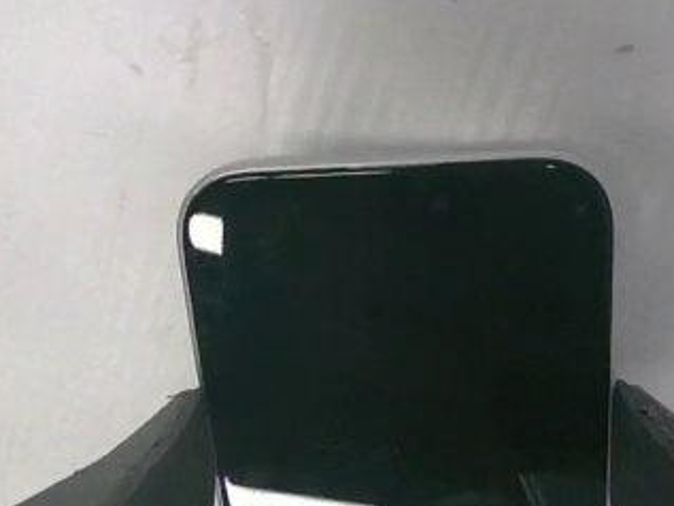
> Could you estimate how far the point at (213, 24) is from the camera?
That's 17.4 cm.
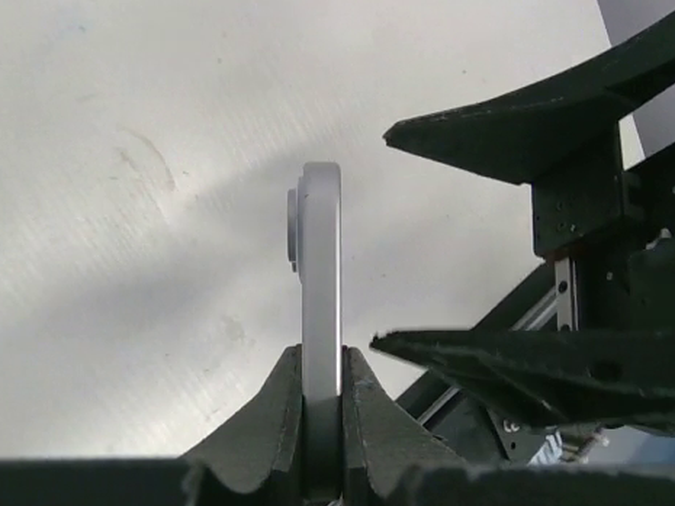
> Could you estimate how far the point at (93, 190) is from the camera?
That's 30.7 cm.
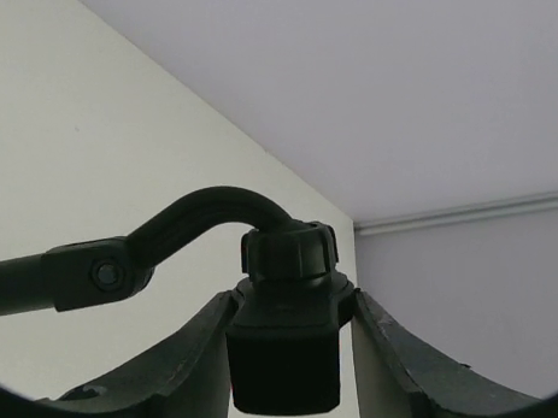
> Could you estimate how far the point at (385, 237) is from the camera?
That's 103.7 cm.
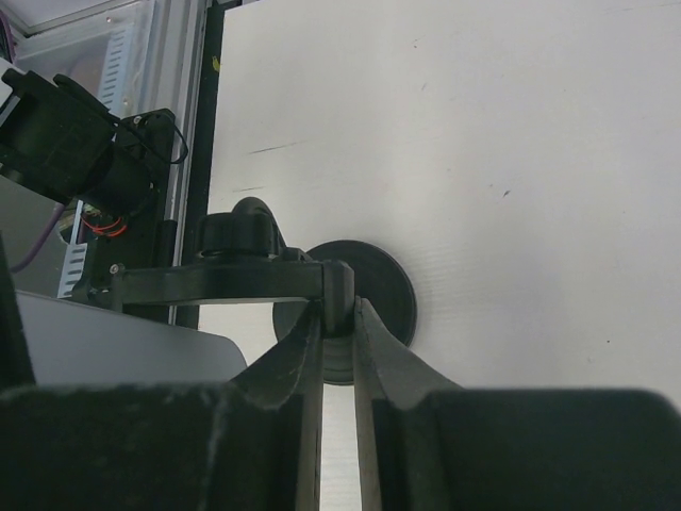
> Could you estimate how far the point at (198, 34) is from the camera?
That's 49.7 cm.
